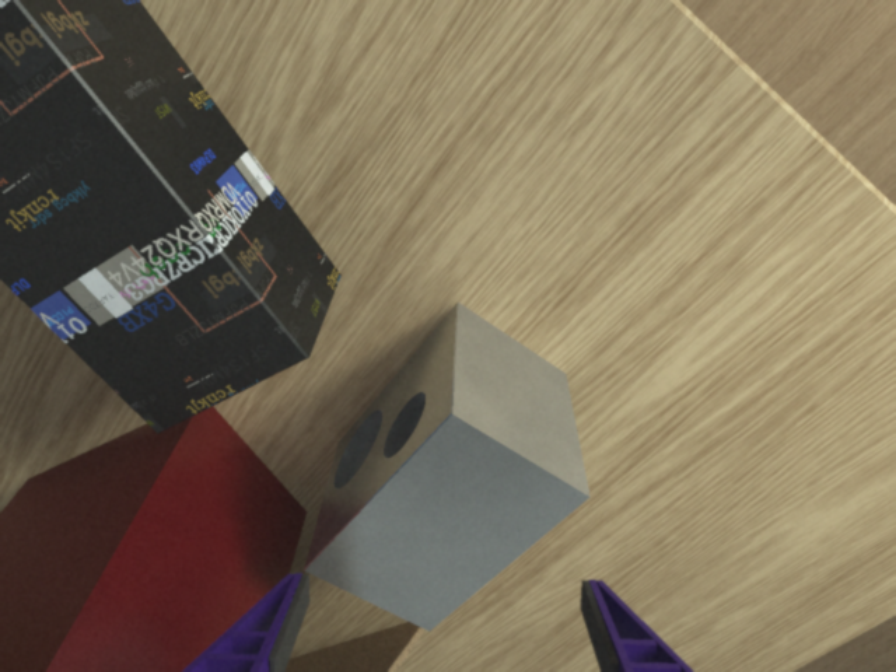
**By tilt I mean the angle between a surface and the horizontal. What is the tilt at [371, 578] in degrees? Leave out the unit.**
0

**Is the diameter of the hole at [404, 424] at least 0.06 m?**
no

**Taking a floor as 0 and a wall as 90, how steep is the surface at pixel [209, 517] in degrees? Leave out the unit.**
90

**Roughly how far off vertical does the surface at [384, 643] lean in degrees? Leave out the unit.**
33

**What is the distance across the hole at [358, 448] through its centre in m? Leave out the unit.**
0.04

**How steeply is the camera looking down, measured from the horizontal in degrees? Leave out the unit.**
58

